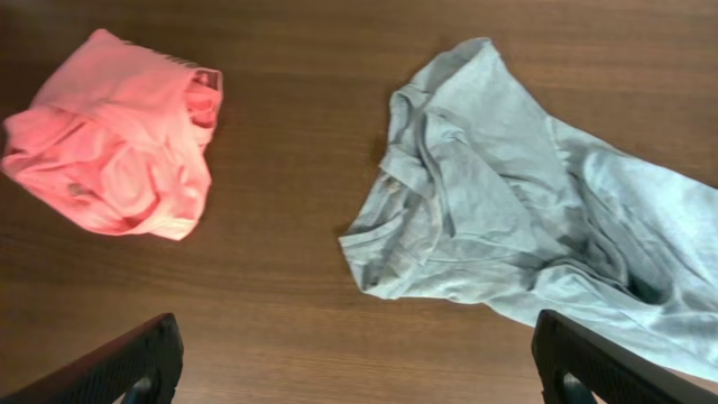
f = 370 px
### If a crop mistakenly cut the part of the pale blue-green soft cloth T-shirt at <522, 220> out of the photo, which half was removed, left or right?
right

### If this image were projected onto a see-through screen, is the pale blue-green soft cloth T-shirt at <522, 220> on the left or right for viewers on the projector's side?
right

